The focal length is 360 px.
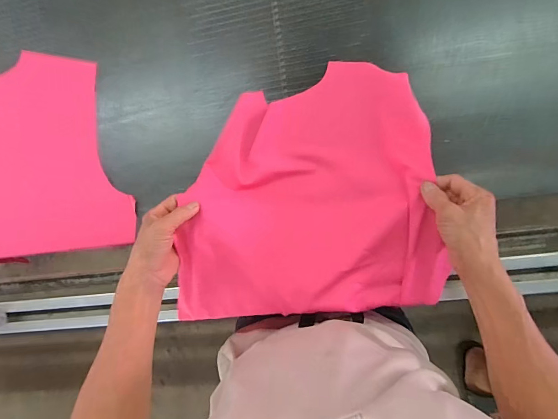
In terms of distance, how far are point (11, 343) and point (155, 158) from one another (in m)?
1.628

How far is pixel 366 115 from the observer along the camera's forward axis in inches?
20.18

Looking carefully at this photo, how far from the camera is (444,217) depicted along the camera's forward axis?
0.423m

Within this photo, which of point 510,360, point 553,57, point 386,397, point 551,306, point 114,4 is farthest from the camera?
point 551,306

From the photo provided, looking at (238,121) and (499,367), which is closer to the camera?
(499,367)

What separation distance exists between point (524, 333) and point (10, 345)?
1.996 meters

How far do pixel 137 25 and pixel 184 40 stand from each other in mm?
84

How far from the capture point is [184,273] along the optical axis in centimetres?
50.2

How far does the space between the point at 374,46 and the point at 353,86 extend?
71 millimetres

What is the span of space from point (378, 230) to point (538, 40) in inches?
12.97

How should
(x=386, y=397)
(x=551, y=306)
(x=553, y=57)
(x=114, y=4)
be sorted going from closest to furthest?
(x=386, y=397)
(x=553, y=57)
(x=114, y=4)
(x=551, y=306)

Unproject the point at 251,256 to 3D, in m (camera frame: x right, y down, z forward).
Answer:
(-0.039, 0.064, 0.494)

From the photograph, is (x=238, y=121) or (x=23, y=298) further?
(x=23, y=298)

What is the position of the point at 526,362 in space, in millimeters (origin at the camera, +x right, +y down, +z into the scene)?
(248, 154, 370)

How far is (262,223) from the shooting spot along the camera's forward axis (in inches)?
19.91

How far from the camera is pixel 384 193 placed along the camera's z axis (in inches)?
19.76

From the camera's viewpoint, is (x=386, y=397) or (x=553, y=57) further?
(x=553, y=57)

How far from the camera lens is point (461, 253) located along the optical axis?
0.408 meters

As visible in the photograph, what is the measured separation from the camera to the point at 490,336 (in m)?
0.400

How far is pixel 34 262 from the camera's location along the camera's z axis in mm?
1457

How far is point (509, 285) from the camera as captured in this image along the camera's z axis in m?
0.391

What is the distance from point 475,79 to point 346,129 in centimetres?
18.7

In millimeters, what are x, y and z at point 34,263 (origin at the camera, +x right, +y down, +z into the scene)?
(-1012, 222, 1462)
